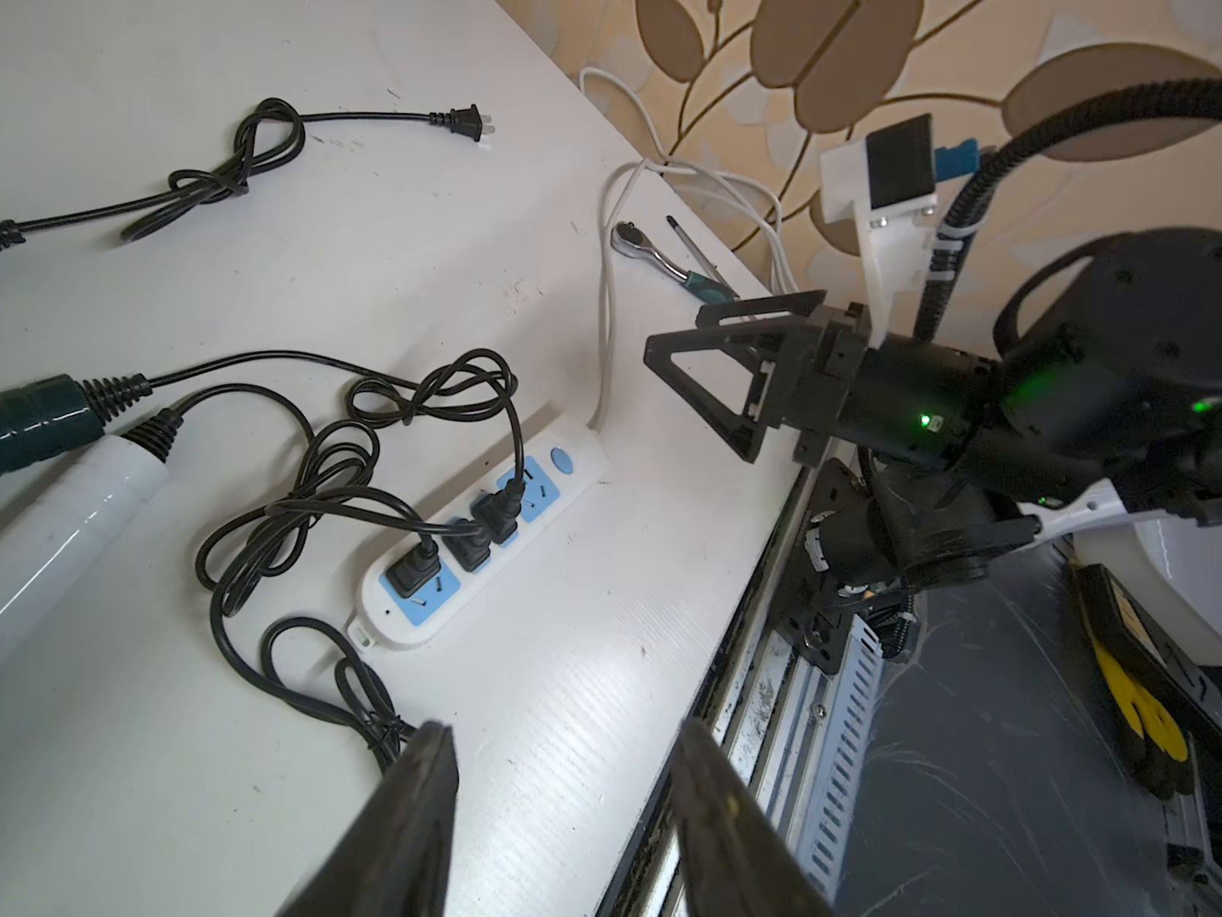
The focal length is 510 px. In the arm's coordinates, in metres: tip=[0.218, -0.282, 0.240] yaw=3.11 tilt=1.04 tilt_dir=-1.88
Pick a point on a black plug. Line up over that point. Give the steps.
Black plug: pixel (411, 571)
Where the gripper would land: (390, 756)
Error right in the image ≈ -0.008 m, ignoring height (the point only appears right of the landing spot because of the viewpoint)
Error up in the image ≈ 0.083 m
Image right, in the arm's axes = (cos(yaw), sin(yaw)) = (cos(3.11), sin(3.11)) = (-1.000, 0.032)
Image up, in the arm's axes = (-sin(yaw), cos(yaw)) = (-0.032, -1.000)
Move = error right × image right + error up × image up = -0.008 × (-1.000, 0.032) + 0.083 × (-0.032, -1.000) = (0.005, -0.083) m
Goal = tip + move = (0.218, -0.282) + (0.005, -0.083) = (0.223, -0.365) m
Distance to move = √(0.005² + (-0.083)²) = 0.083 m
Lined up before the move (within 0.02 m)? 0.083 ≥ 0.02, so no
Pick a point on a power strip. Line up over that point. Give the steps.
Power strip: pixel (396, 622)
Where the gripper would land: (390, 756)
Error right in the image ≈ -0.011 m
Error up in the image ≈ 0.059 m
Image right, in the arm's axes = (cos(yaw), sin(yaw)) = (cos(3.11), sin(3.11)) = (-1.000, 0.032)
Image up, in the arm's axes = (-sin(yaw), cos(yaw)) = (-0.032, -1.000)
Move = error right × image right + error up × image up = -0.011 × (-1.000, 0.032) + 0.059 × (-0.032, -1.000) = (0.009, -0.059) m
Goal = tip + move = (0.218, -0.282) + (0.009, -0.059) = (0.227, -0.341) m
Distance to move = √(0.009² + (-0.059)²) = 0.060 m
Lined up before the move (within 0.02 m)? 0.060 ≥ 0.02, so no
